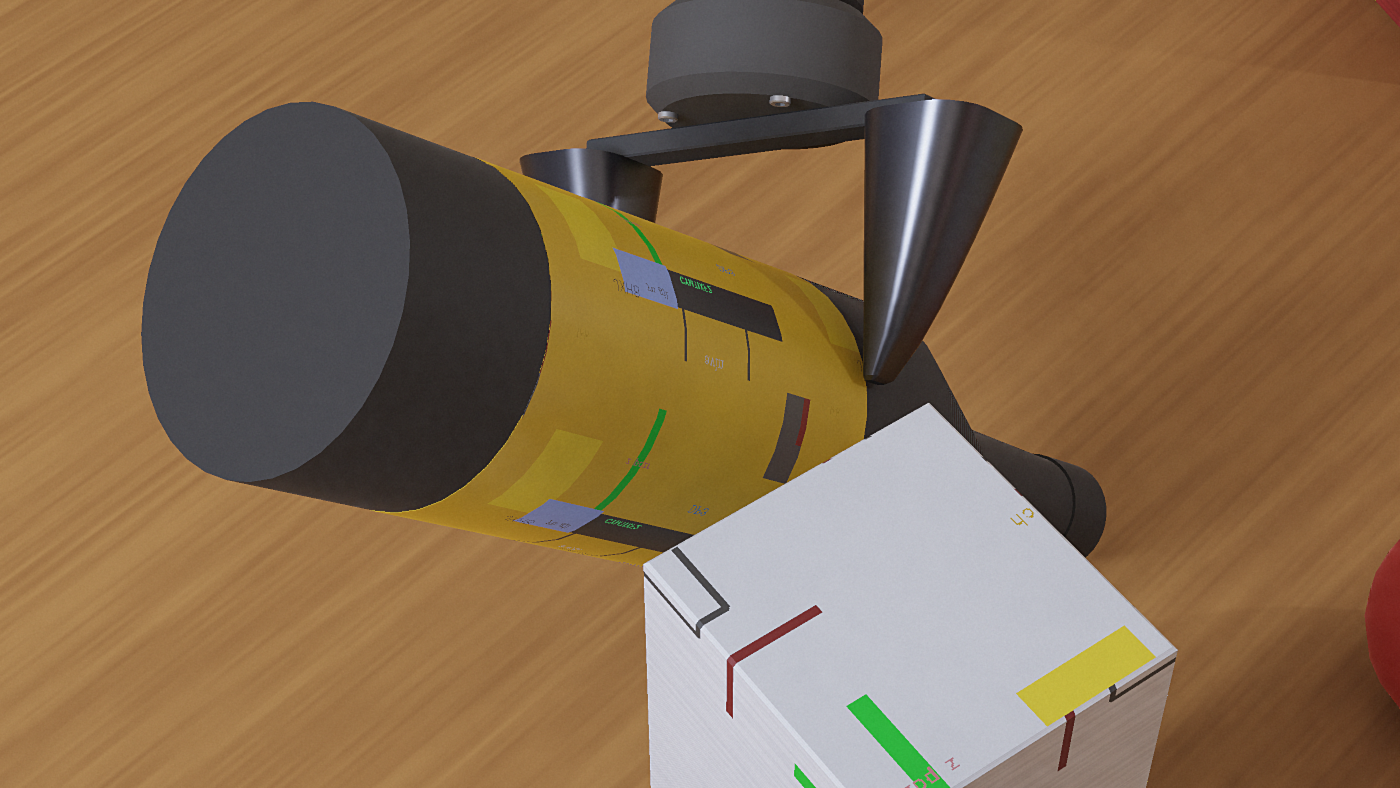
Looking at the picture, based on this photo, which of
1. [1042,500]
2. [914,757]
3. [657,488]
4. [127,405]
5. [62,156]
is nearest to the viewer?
[914,757]

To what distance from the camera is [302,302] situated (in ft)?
1.672

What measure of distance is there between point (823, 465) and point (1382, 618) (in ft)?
0.765

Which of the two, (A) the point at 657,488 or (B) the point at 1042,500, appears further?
(B) the point at 1042,500

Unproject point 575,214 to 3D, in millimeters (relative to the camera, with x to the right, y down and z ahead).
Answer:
(-26, -37, 547)

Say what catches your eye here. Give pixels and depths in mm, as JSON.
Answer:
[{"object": "bottle", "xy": [505, 350], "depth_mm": 514}]

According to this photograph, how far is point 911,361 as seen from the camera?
631 mm

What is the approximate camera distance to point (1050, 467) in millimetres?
723

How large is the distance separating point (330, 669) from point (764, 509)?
24.8 centimetres

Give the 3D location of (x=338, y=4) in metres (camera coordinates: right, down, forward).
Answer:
(-0.126, -0.136, 0.921)

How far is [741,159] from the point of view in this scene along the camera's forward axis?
87.1 centimetres

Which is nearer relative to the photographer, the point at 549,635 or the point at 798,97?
the point at 798,97

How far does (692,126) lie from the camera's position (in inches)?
25.61

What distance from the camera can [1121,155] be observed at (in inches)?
34.30

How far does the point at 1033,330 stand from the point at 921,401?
7.94 inches

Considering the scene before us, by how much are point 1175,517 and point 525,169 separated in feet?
0.755

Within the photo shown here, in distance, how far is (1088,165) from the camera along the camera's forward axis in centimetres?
86.8

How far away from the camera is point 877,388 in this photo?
613mm
